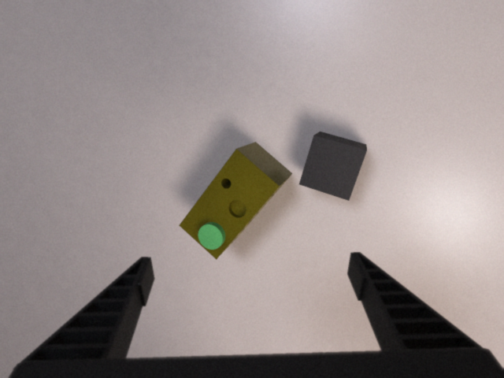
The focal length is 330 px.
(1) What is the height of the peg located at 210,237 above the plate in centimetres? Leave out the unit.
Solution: 0.8
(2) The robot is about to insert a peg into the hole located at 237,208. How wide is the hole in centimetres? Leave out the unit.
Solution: 1.9
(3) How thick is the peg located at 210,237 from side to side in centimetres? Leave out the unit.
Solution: 2.8
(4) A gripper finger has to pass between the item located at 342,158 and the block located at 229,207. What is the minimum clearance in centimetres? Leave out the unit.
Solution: 1.6
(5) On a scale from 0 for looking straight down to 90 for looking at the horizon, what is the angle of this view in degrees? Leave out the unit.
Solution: 23
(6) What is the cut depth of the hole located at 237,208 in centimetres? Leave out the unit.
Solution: 0.7
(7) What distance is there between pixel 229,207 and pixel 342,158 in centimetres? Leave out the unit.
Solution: 12.1
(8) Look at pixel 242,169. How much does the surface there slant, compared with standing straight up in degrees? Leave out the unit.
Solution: 90
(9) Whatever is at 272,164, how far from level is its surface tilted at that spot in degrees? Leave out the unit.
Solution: 90
